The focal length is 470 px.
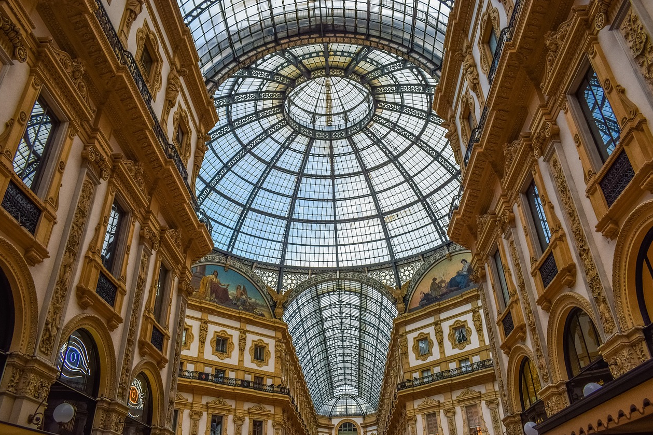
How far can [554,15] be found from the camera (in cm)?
1227

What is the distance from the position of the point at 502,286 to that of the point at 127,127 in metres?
15.1

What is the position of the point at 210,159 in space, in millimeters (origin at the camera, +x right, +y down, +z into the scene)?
(-10326, -5118, 41563)

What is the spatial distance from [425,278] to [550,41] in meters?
33.2

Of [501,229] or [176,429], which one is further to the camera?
[176,429]

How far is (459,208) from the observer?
2053cm

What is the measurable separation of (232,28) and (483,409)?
30.7 m

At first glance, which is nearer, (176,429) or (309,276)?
(176,429)

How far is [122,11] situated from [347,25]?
18661 millimetres

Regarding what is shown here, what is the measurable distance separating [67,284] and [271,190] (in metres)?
35.0

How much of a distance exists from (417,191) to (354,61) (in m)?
14.0

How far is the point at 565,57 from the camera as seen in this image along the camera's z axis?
11680 millimetres

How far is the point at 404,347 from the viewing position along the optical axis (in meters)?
41.8

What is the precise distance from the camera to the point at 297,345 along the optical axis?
6398cm

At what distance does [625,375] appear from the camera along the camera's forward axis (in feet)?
23.8

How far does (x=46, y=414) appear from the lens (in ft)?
36.6

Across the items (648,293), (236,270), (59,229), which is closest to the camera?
(648,293)

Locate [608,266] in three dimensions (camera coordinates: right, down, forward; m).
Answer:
(6.29, 1.09, 10.44)

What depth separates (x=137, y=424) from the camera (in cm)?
1575

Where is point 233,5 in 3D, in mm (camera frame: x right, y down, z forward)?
(-5404, -12348, 27229)

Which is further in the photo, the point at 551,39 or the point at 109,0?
the point at 109,0

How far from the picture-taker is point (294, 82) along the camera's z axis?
129 ft

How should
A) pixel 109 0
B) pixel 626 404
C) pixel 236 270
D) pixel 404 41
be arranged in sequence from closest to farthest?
pixel 626 404, pixel 109 0, pixel 404 41, pixel 236 270
